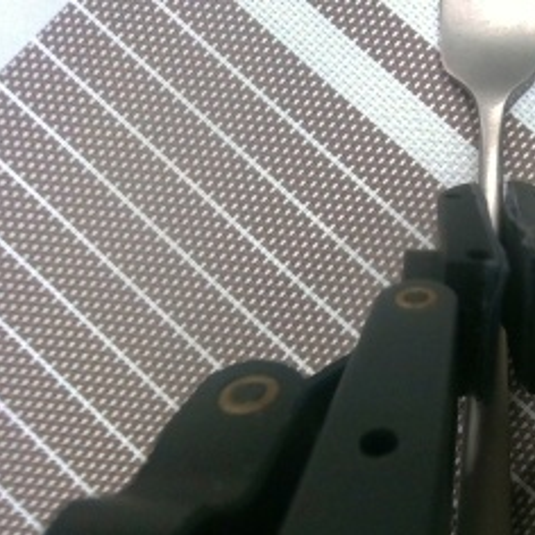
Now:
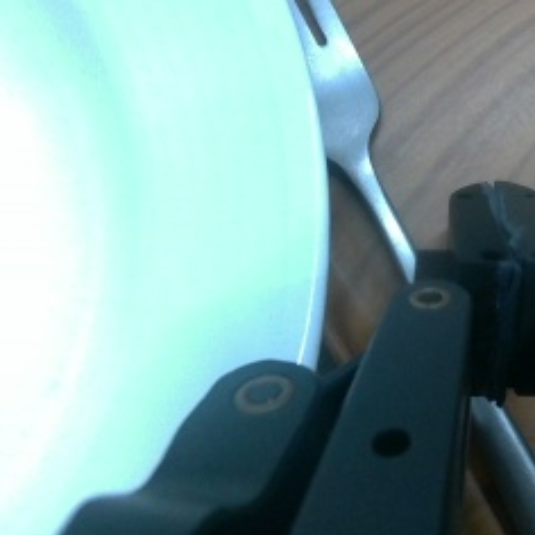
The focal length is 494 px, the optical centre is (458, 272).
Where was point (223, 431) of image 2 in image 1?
on the gripper
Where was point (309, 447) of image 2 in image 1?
on the gripper
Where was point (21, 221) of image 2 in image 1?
out of view
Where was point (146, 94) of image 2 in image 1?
out of view
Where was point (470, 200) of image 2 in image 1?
on the gripper
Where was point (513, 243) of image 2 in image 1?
on the gripper
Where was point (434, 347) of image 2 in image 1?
on the gripper
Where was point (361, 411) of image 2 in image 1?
on the gripper
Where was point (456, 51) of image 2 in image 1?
out of view
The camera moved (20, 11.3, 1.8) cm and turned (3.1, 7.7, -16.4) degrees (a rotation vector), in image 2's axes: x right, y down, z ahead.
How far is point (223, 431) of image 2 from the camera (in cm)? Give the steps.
Same point in image 1: it moves with the camera, so can't triangulate
Depth by eye ≈ 5.6 cm
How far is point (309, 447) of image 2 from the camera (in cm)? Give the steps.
Same point in image 1: it moves with the camera, so can't triangulate
Depth by eye ≈ 5.8 cm
